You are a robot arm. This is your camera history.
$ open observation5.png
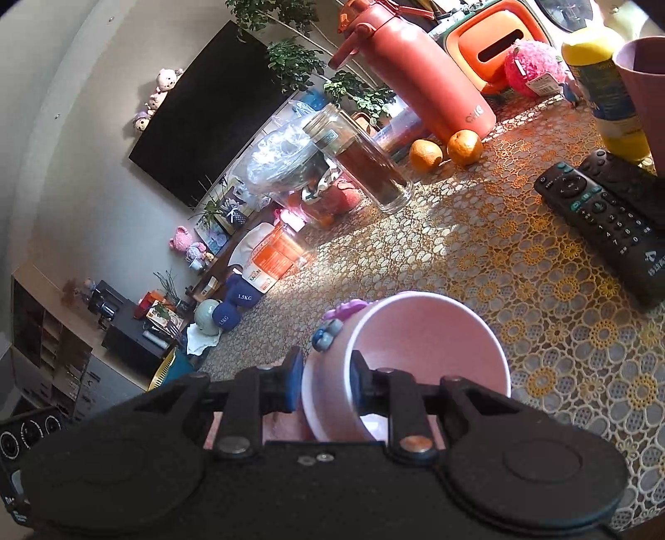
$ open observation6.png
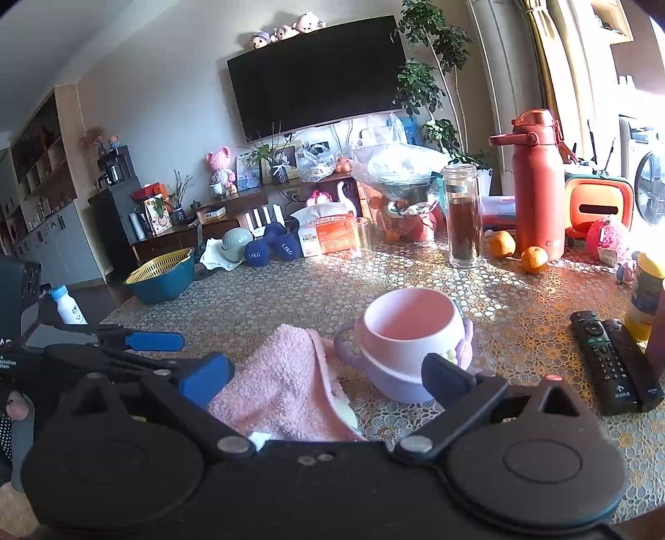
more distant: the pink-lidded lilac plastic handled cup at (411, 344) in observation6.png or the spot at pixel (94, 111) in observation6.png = The spot at pixel (94, 111) in observation6.png.
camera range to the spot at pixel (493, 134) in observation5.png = 13.7 inches.
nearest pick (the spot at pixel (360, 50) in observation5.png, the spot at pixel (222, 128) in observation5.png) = The spot at pixel (360, 50) in observation5.png.
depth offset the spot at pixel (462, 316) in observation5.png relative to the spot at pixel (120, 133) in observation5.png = -62.4 inches.
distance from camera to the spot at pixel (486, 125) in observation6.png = 59.9 inches.
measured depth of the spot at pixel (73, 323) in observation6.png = 19.2 inches.
